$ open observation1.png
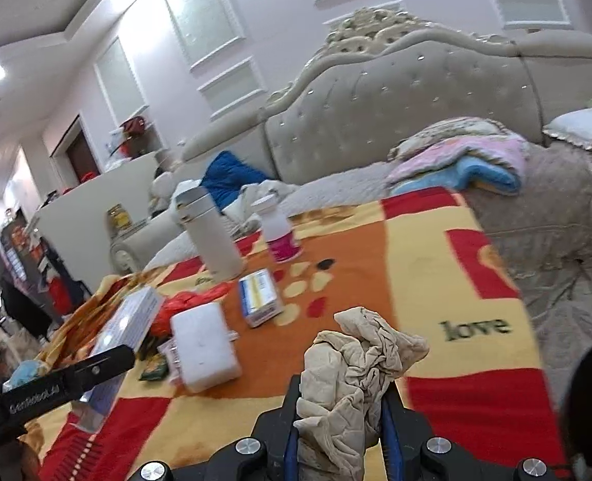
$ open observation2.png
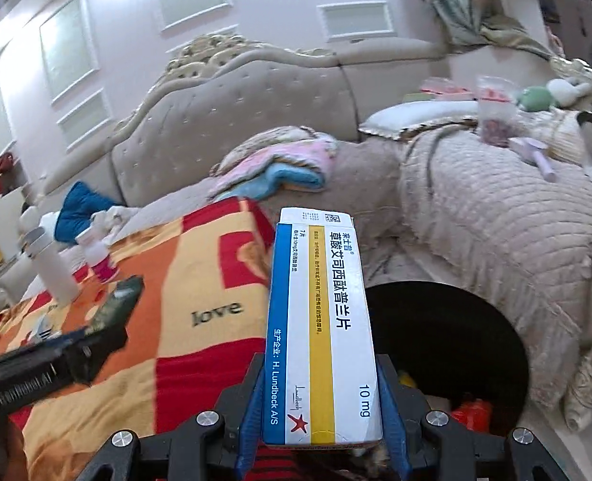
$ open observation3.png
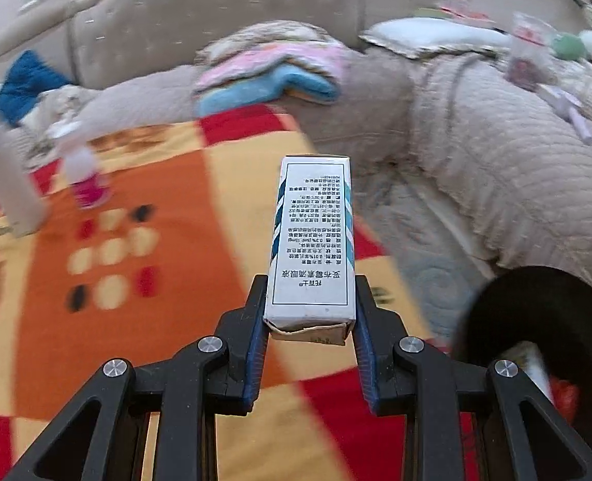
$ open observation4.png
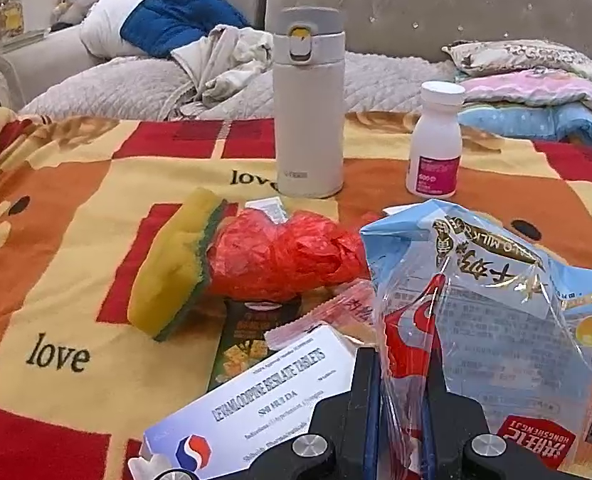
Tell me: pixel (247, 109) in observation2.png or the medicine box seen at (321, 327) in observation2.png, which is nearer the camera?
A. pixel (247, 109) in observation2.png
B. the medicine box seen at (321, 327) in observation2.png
B. the medicine box seen at (321, 327) in observation2.png
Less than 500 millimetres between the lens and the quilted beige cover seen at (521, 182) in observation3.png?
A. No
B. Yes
A. No
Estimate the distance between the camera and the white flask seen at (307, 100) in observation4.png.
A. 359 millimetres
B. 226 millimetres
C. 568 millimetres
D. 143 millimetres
A. 359 millimetres
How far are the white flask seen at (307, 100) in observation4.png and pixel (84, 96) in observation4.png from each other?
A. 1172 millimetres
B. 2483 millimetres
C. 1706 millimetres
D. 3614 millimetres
A. 1172 millimetres
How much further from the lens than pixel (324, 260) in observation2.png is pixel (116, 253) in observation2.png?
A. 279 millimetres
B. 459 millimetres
B. 459 millimetres
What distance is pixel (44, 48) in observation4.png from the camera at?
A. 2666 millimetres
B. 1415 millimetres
B. 1415 millimetres
